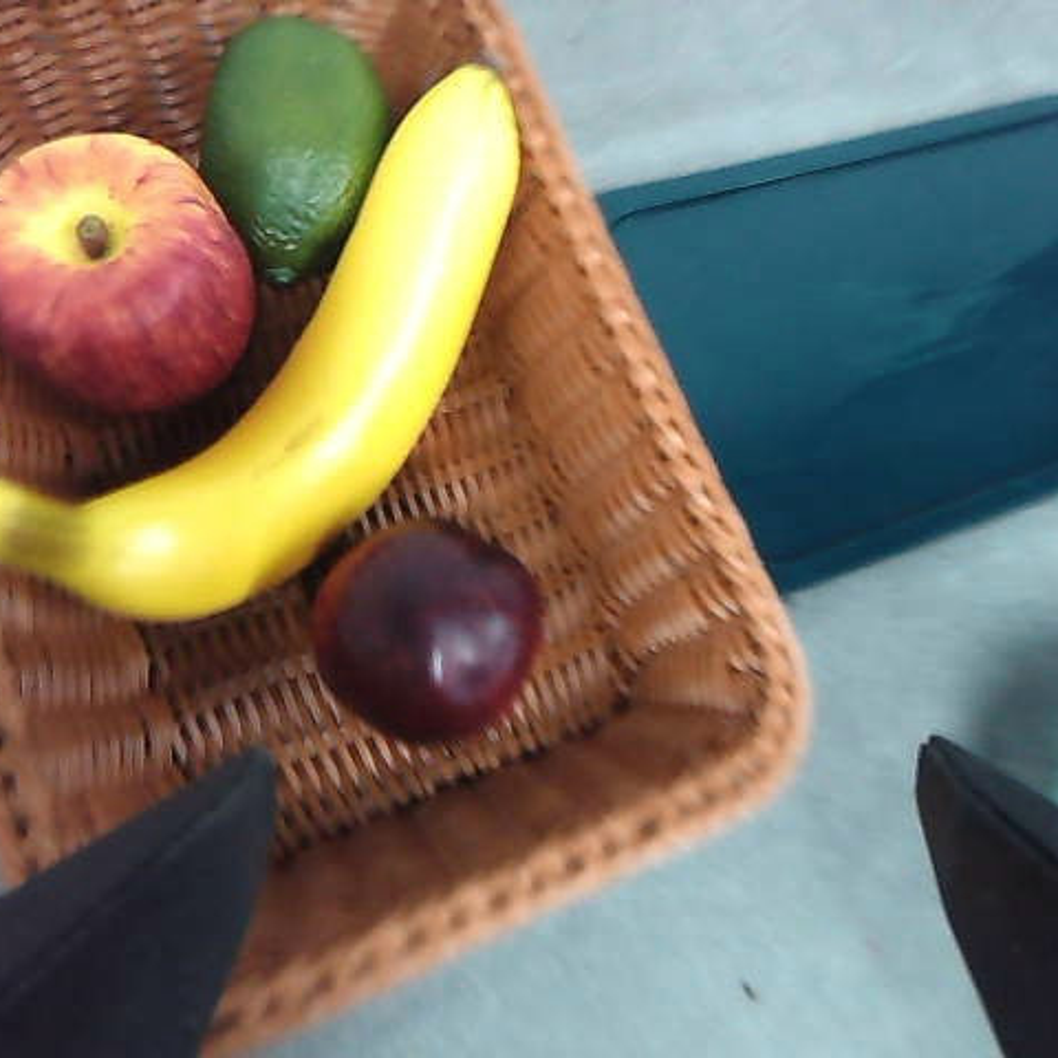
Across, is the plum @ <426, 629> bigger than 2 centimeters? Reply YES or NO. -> YES.
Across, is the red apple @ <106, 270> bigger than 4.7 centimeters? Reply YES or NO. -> YES.
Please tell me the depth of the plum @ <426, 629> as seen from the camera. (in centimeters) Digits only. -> 25
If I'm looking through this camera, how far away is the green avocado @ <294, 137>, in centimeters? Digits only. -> 29
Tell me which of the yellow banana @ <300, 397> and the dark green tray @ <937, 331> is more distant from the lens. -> dark green tray
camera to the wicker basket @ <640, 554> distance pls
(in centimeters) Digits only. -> 30
